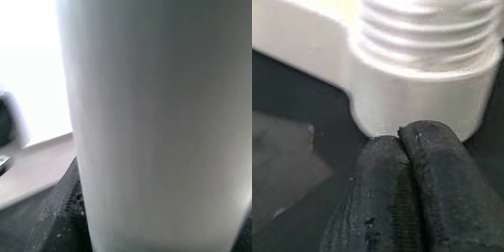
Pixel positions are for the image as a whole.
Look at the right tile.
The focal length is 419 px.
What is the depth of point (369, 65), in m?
0.13
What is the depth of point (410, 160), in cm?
8.3
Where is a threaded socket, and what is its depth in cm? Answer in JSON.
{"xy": [427, 53], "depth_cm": 12.5}
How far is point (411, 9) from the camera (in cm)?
12.0
